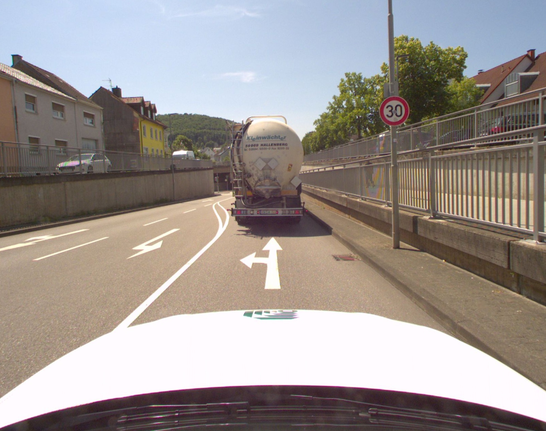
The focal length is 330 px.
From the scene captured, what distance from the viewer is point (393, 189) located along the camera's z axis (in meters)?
8.17

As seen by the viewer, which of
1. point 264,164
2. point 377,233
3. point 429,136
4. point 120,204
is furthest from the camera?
point 120,204

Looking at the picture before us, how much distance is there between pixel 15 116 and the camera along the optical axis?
69.8 ft

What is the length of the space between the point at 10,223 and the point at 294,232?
10525mm

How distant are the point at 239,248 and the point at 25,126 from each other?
22840mm

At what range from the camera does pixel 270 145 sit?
10.5 meters

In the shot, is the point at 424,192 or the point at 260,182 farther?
the point at 260,182

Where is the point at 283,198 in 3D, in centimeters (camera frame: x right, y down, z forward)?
(34, -60, 1118)

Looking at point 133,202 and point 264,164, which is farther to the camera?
point 133,202

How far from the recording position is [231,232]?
35.2 ft

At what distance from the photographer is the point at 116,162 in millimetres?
20631

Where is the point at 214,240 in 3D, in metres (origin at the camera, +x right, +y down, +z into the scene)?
(-1.62, 0.68, 9.23)

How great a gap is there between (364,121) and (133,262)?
95.9ft

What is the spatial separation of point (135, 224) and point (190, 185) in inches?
1047

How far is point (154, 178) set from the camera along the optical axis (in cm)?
2714

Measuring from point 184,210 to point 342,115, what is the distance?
2241 centimetres

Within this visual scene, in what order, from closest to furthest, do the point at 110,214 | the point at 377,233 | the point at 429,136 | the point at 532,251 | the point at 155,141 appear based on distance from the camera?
the point at 532,251 < the point at 377,233 < the point at 429,136 < the point at 110,214 < the point at 155,141

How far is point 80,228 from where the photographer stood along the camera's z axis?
1248 centimetres

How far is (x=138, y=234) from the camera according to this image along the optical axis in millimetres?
10634

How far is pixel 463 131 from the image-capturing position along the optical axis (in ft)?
36.6

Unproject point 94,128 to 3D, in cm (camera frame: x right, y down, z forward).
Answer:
(-1782, -857, 3207)

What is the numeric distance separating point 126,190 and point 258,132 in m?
14.7

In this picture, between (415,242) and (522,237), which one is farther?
(415,242)
